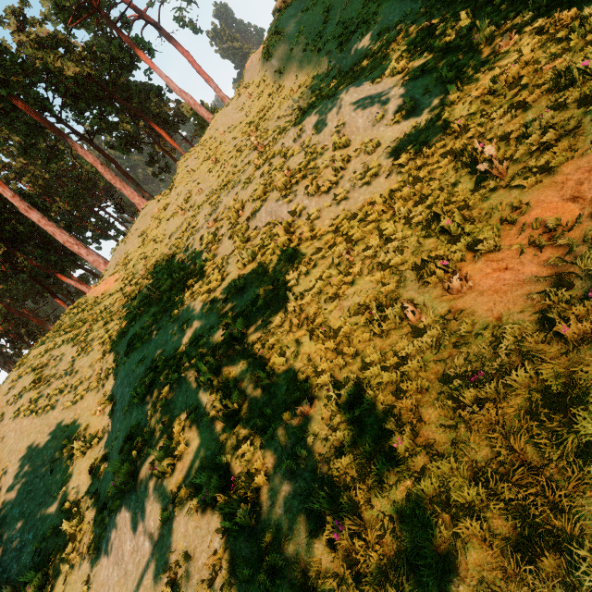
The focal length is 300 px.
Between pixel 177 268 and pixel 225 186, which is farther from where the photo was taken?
pixel 225 186

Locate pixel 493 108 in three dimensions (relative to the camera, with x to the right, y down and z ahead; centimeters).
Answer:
(466, -442, 698)

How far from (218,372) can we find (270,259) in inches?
139

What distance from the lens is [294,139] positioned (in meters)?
12.1

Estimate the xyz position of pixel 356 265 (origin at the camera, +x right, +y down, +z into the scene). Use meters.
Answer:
(1.34, -0.67, 6.57)

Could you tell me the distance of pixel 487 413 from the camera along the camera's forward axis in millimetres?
3396

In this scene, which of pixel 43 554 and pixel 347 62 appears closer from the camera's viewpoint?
pixel 43 554

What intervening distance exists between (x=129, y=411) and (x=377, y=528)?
770 cm

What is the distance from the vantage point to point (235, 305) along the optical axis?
8.20m

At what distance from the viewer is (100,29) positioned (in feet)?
155

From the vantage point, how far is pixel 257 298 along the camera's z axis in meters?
7.90

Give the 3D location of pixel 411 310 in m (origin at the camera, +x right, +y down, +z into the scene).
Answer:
(1.95, 0.24, 5.02)

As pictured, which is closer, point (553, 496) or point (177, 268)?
point (553, 496)

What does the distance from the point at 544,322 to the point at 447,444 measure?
1.87 meters

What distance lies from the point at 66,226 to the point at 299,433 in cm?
4199

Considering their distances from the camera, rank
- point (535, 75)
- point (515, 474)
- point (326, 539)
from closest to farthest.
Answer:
point (515, 474), point (326, 539), point (535, 75)

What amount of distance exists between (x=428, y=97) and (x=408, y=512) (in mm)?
10306

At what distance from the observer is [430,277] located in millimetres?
5195

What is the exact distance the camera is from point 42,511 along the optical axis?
29.7 ft

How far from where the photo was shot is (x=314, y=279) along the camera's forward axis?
7008 mm

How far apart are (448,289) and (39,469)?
541 inches

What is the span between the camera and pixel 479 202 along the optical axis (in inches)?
226

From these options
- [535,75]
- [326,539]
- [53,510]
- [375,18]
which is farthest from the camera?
[375,18]
